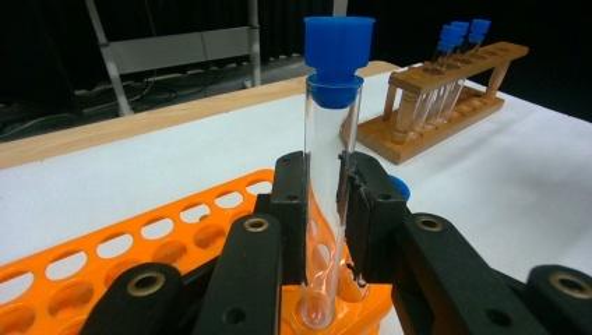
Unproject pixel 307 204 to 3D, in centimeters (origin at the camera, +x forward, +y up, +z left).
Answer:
(8.3, -1.0, -0.3)

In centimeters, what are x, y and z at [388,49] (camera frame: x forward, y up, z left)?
(127.7, 50.2, -39.1)

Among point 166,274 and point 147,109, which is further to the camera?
point 147,109

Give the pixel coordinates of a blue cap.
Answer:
[339,50]

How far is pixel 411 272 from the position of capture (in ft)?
0.23

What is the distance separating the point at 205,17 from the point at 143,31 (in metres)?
0.40

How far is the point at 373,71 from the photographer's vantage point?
588 millimetres

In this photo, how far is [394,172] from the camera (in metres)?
0.30

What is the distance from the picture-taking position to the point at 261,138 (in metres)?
0.34

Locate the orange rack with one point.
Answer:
(138, 237)

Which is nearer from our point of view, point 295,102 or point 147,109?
point 295,102

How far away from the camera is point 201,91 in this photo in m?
1.90

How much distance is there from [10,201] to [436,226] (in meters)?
0.33

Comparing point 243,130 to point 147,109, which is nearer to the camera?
point 243,130

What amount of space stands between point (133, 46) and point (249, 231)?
1.67 meters

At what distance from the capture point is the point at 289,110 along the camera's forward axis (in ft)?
1.31

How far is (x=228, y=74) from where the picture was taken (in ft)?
7.00

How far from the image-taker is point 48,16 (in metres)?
1.53

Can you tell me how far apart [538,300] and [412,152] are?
0.28 m
